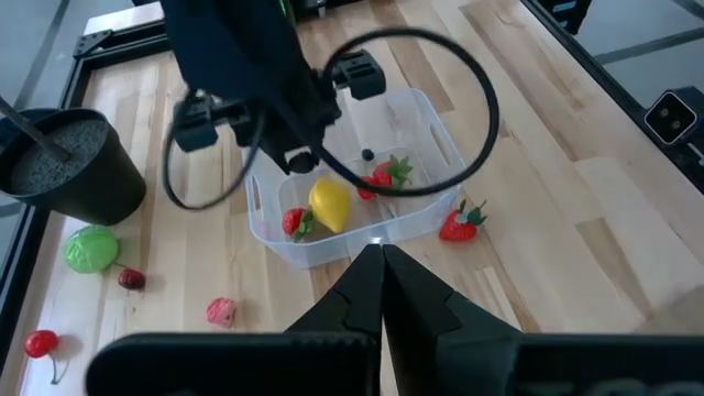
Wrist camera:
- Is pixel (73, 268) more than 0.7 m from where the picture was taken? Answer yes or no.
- no
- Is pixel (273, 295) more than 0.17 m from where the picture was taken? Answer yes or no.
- yes
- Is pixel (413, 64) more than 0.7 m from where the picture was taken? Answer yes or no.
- no
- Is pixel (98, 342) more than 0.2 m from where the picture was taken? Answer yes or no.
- yes
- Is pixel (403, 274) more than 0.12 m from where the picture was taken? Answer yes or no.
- no
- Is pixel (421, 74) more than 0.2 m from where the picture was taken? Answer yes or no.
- yes
